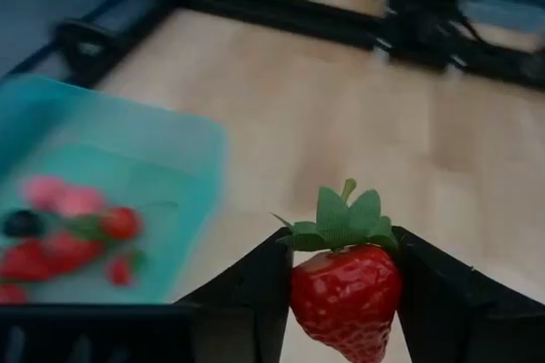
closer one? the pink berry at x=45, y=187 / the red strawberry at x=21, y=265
red strawberry

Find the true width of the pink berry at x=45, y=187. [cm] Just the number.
2.8

